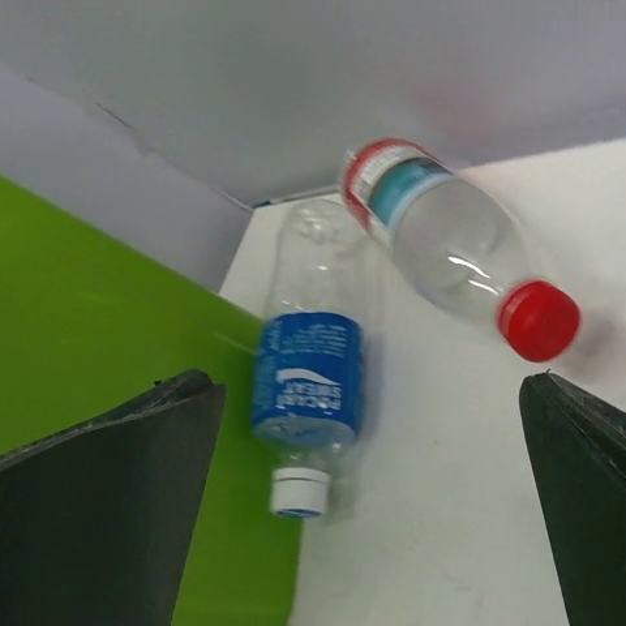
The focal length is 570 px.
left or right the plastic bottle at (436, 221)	right
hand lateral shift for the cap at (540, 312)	68 mm to the right
